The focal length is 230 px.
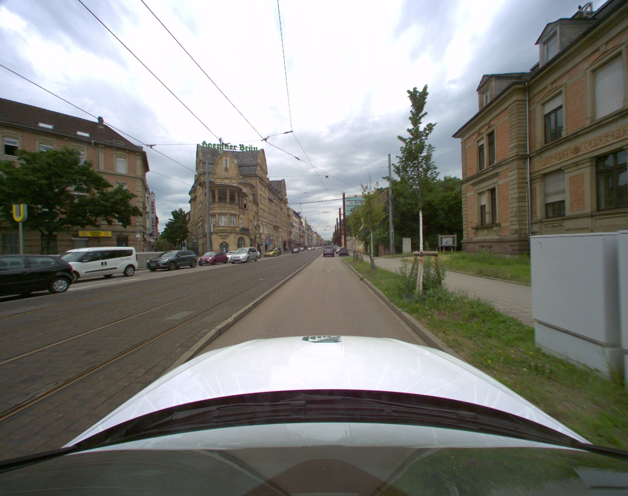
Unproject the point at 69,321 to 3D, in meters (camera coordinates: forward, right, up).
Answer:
(4.95, -5.25, -1.55)

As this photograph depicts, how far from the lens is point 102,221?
31044 millimetres

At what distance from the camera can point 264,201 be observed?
62.5m

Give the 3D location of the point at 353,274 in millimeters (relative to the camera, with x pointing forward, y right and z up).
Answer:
(14067, 2099, -1617)

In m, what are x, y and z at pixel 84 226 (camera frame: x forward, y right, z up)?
(25.09, -24.95, 2.14)

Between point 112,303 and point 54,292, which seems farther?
point 54,292

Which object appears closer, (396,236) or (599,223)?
(599,223)

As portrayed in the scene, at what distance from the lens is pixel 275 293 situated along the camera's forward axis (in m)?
7.92

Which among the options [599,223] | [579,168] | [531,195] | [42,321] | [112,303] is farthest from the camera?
[531,195]

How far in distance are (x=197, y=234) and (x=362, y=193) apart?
197 feet

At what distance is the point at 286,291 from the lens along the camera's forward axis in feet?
27.4

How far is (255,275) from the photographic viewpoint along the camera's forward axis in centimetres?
1292

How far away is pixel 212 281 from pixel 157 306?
468 centimetres

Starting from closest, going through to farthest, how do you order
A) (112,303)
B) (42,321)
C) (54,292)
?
(42,321) < (112,303) < (54,292)

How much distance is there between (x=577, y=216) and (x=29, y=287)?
75.6 feet

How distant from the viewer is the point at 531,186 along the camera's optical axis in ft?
47.8

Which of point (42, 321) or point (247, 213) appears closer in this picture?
point (42, 321)

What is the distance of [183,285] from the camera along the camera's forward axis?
387 inches

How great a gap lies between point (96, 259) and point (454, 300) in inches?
687

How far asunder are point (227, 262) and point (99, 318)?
72.6ft

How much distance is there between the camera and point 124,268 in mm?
14409

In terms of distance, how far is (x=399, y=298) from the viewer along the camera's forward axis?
6386 millimetres

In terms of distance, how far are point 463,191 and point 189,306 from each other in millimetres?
22514
